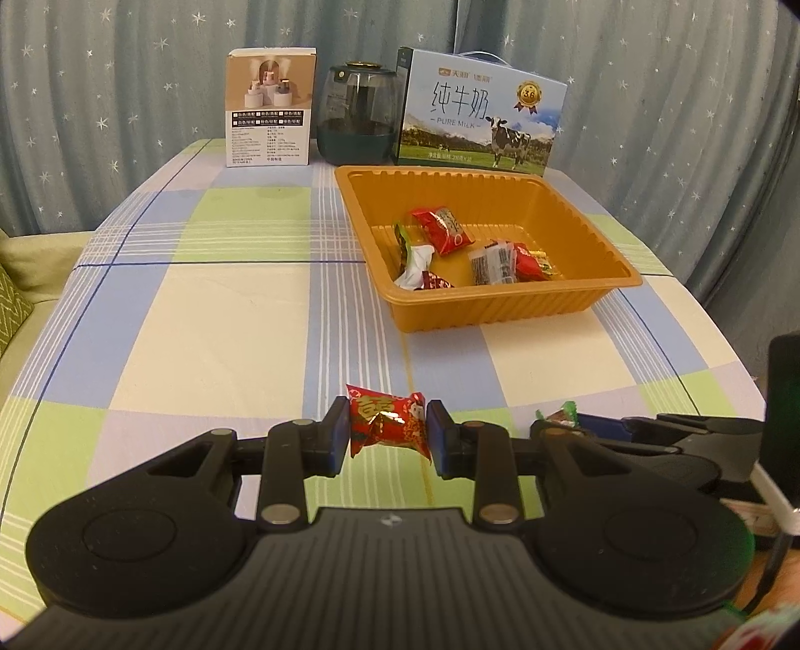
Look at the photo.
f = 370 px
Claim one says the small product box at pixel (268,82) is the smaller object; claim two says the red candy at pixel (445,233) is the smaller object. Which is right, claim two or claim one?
claim two

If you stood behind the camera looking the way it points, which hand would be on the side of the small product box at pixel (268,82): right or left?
left

